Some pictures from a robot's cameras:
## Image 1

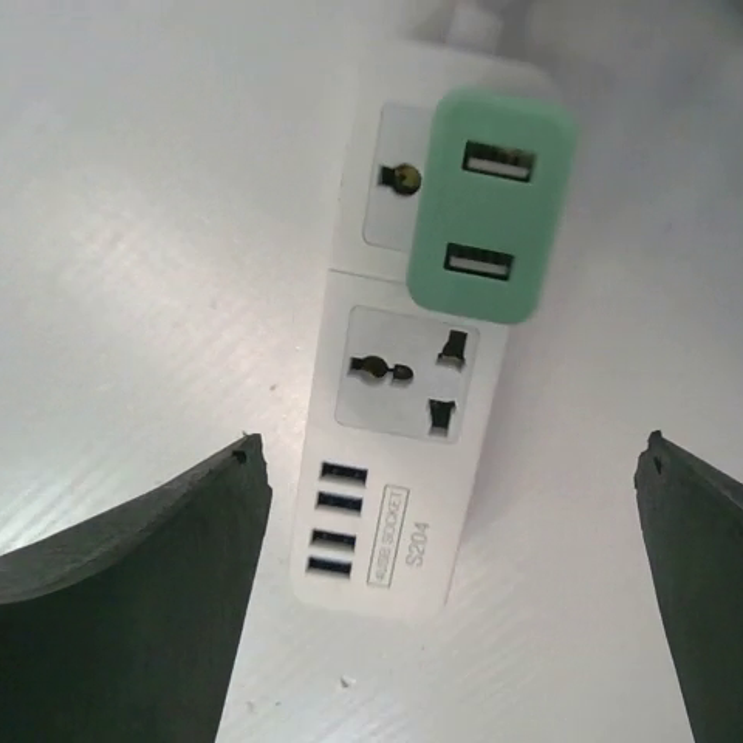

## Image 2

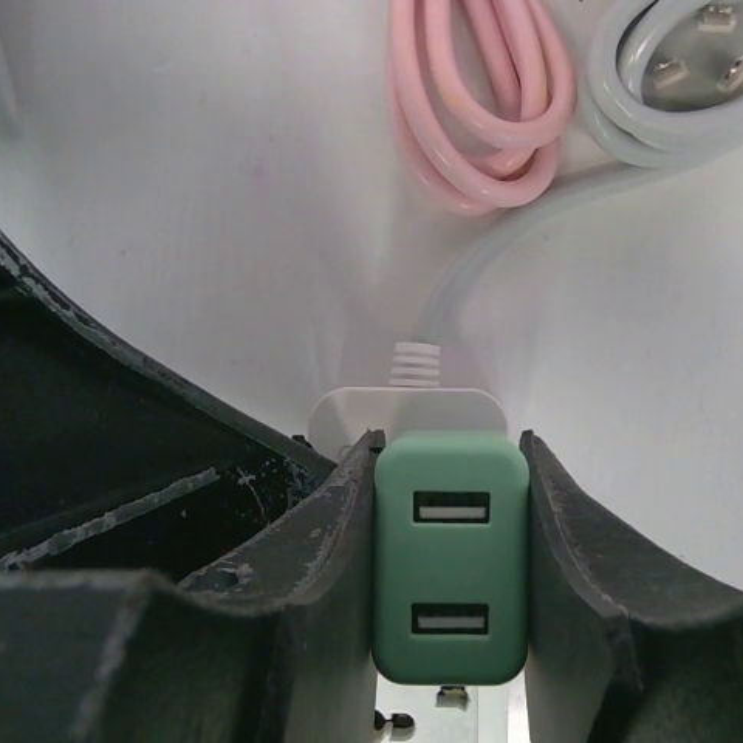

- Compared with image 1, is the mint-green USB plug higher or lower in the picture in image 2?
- Lower
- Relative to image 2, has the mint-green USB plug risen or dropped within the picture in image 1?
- Risen
